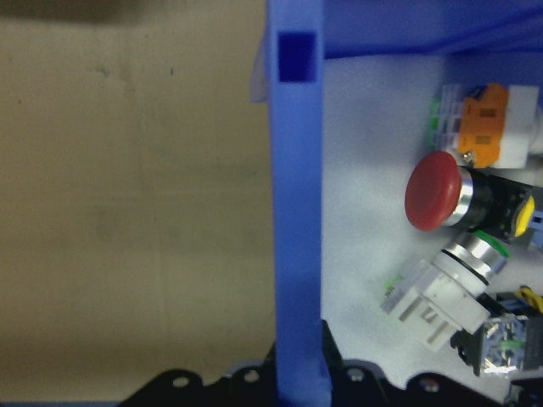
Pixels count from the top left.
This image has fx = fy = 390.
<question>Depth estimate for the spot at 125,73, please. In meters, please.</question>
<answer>That's 0.35 m.</answer>
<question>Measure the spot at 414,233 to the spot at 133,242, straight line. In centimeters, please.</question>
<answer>About 28 cm apart.</answer>
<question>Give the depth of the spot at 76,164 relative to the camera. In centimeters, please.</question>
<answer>Close to 37 cm.</answer>
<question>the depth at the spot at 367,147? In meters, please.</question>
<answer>Roughly 0.19 m.</answer>
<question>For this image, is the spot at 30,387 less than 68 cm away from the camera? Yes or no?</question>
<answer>yes</answer>
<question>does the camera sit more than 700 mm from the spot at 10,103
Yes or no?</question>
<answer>no</answer>
